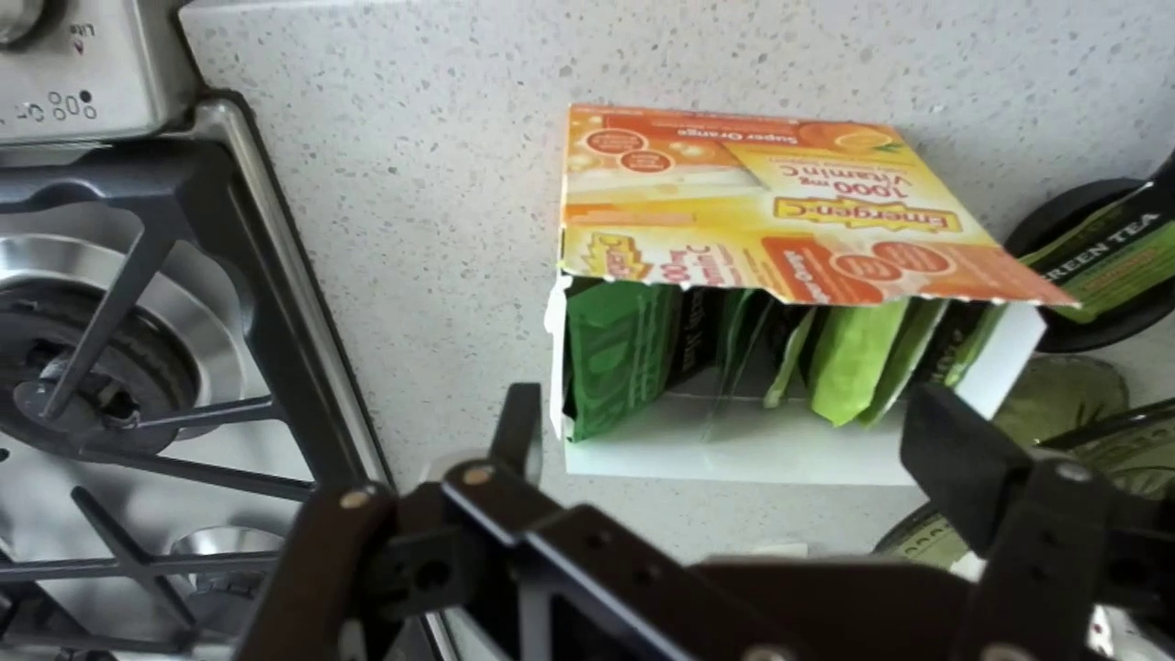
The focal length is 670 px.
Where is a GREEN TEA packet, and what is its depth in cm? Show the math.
Pixel: (858, 333)
Endpoints: (817, 341), (883, 366)
Apparent span = √((883 − 817)² + (366 − 341)²) = 71 px
True span ≈ 2.4 cm
Distance = focal length × true span ÷ apparent span = 670 × 2.4 ÷ 71 = 22.6 cm
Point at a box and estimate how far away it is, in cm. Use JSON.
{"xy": [793, 207], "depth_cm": 21.7}
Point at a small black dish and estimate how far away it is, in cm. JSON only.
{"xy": [1070, 338], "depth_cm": 33.7}
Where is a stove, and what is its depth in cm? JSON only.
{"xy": [185, 416], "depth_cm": 33.4}
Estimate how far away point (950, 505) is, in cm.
13.9
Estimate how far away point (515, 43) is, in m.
0.26
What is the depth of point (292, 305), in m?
0.31
